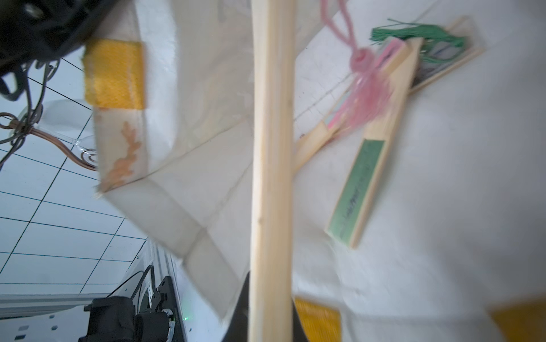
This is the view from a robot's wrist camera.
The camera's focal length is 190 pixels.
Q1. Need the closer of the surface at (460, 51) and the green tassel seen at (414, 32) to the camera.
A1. The surface at (460, 51)

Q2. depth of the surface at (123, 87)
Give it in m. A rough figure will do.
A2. 0.13 m

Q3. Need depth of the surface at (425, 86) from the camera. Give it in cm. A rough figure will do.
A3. 15 cm

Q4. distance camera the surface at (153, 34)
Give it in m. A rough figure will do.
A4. 0.14 m

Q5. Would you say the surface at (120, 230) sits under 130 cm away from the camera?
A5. Yes

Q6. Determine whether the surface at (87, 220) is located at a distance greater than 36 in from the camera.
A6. No

